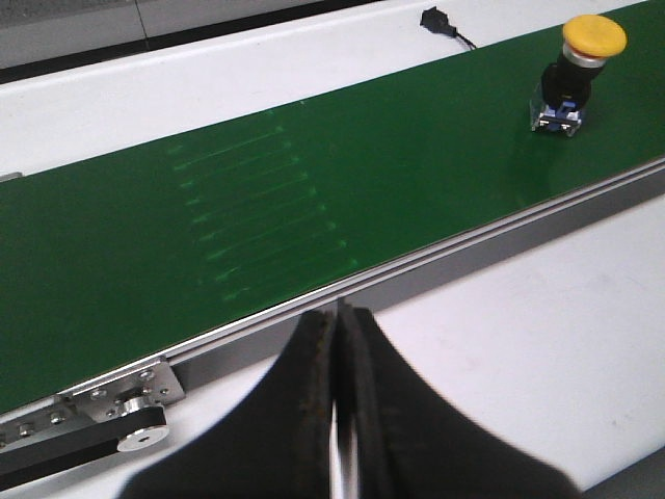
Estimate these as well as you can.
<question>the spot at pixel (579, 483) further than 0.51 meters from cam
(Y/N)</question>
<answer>N</answer>
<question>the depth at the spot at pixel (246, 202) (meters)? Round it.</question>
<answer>That's 0.33 meters.</answer>
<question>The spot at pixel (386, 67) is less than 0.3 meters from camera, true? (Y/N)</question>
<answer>N</answer>
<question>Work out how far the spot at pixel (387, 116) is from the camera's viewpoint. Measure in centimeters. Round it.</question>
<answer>37 centimeters from the camera.</answer>
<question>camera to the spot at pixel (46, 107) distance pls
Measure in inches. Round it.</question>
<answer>It's 18 inches away.</answer>
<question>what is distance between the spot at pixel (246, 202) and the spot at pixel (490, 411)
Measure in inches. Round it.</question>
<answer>I get 8 inches.</answer>
